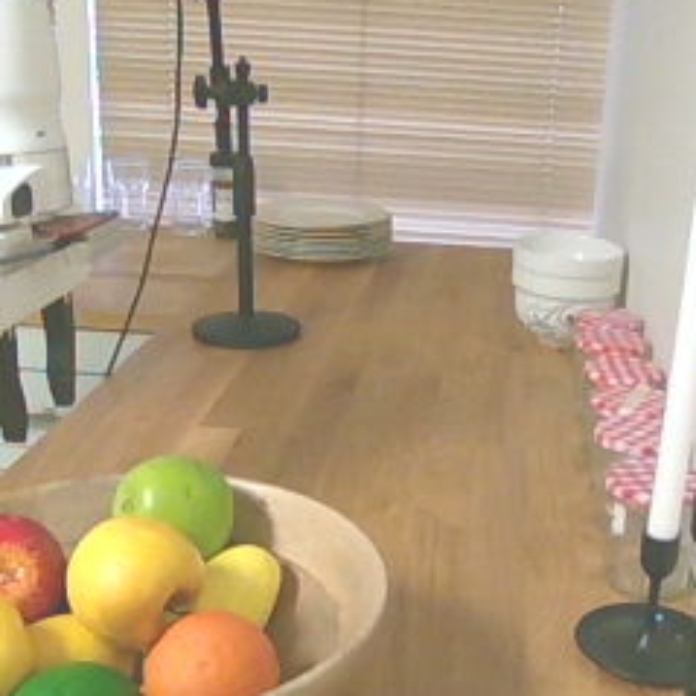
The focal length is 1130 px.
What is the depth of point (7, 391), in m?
0.888
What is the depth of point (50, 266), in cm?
92.5
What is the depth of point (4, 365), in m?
0.877
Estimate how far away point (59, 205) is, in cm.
88.3
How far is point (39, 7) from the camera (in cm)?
84.6
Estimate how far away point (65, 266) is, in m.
0.952
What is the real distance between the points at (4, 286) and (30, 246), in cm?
5.9
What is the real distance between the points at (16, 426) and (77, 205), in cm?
20.2
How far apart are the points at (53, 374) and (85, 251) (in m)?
0.111
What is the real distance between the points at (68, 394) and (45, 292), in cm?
11.0
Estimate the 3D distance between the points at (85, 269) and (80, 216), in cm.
4.6
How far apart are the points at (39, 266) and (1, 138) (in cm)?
10.8
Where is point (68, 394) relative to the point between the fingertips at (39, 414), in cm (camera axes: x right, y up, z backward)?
1.3, 1.7, -3.5
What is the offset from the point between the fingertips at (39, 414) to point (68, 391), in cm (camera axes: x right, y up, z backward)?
1.4, 1.9, -3.5
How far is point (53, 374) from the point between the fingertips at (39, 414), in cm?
4.6
